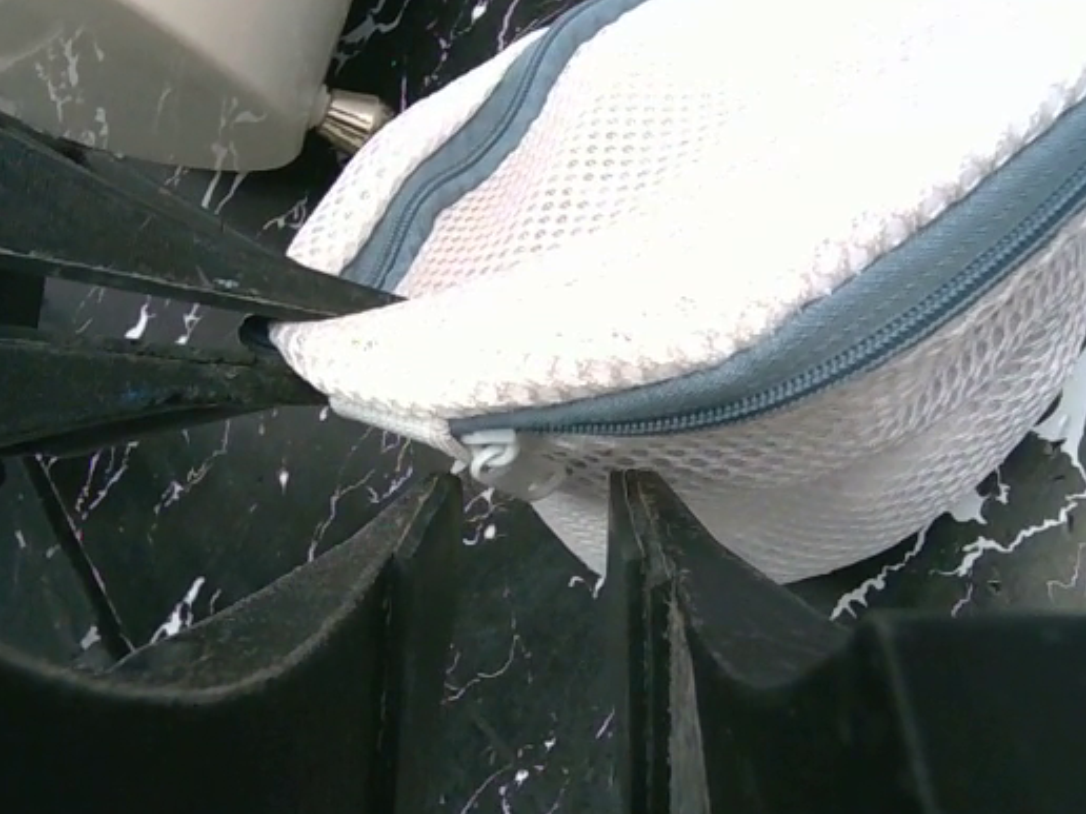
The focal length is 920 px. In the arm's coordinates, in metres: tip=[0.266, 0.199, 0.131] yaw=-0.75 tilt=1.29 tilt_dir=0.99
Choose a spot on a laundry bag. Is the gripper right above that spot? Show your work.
Laundry bag: pixel (733, 226)
Going straight down, the gripper lands at: (531, 486)
Error right in the image ≈ 0.046 m
Error up in the image ≈ 0.022 m
Image right, in the arm's axes = (cos(yaw), sin(yaw)) = (cos(-0.75), sin(-0.75)) = (0.732, -0.682)
Image up, in the arm's axes = (-sin(yaw), cos(yaw)) = (0.682, 0.732)
Move = error right · image right + error up · image up = 0.046 · (0.732, -0.682) + 0.022 · (0.682, 0.732) = (0.049, -0.015) m
Target = tip + move = (0.266, 0.199) + (0.049, -0.015) = (0.315, 0.184) m
Length of the move = √(0.049² + (-0.015)²) = 0.051 m
Lined up (within 0.02 m)? 0.051 ≥ 0.02, so no
